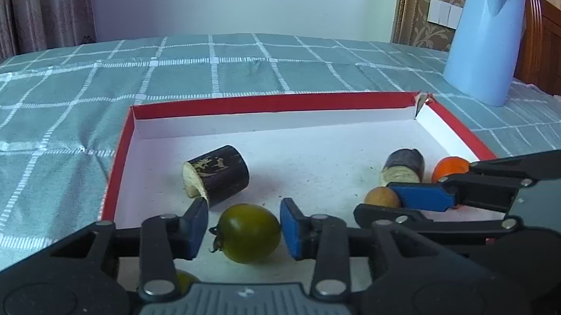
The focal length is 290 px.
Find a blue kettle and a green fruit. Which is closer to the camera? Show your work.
Blue kettle: at (479, 67), depth ≈ 38.7 cm
Green fruit: at (248, 230), depth ≈ 14.7 cm
Compare the depths: 14.7 < 38.7
Closer to the camera: green fruit
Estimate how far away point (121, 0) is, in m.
1.051
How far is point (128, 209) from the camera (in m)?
0.186
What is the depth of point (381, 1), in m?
0.941
